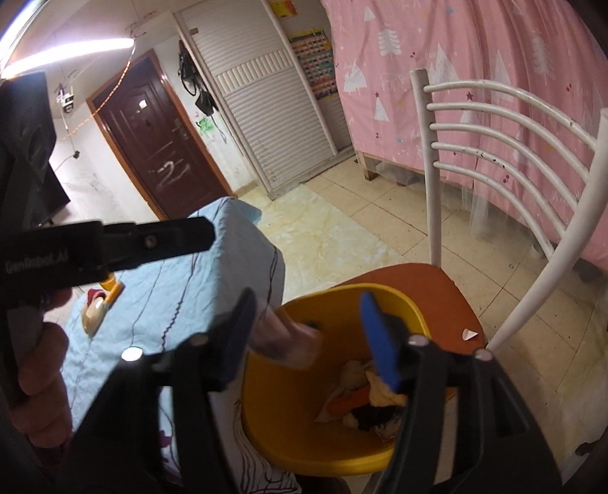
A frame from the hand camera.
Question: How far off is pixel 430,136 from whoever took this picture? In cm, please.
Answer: Its depth is about 34.8 cm.

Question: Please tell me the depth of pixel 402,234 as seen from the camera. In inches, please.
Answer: 47.2 in, roughly.

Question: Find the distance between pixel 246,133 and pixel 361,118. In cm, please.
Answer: Close to 94.5 cm.

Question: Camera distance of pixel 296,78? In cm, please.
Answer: Maybe 165.3 cm.

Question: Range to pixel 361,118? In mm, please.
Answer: 1322 mm or so.

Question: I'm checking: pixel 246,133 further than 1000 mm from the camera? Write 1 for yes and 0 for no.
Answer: 1

